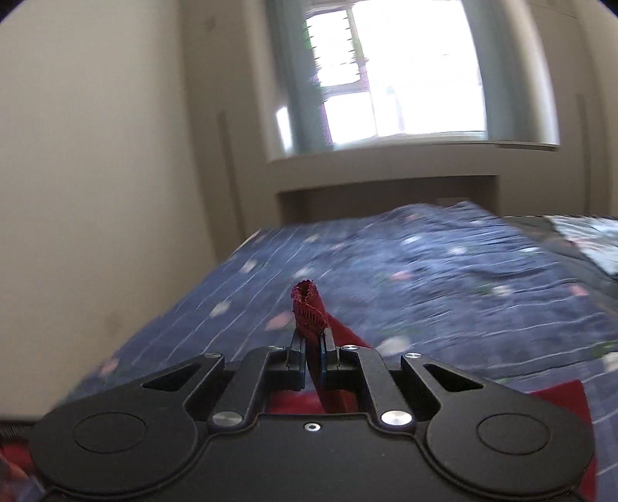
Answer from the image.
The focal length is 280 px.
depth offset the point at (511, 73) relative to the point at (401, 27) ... -0.9 ft.
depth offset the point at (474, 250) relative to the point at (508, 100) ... -2.6 ft.
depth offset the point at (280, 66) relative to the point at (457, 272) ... 3.9 ft.
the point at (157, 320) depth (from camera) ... 2.0 ft.
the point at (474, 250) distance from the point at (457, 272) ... 0.5 ft.
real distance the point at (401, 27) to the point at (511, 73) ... 3.1 ft.
